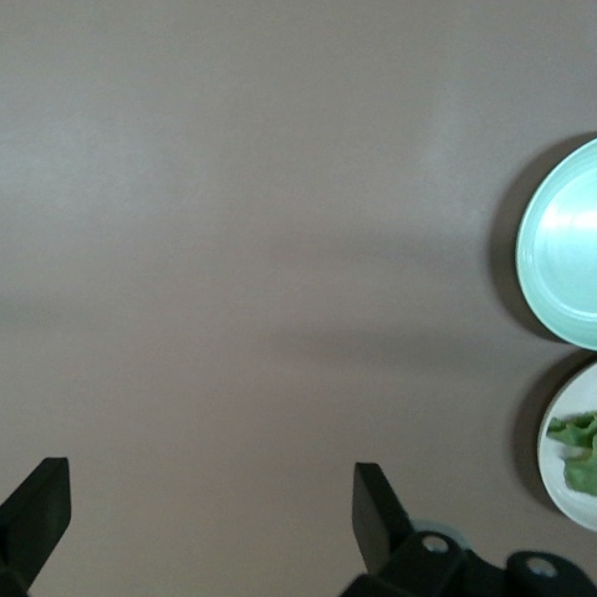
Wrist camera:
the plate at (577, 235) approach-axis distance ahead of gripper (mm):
288
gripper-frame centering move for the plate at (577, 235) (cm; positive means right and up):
(+32, +10)
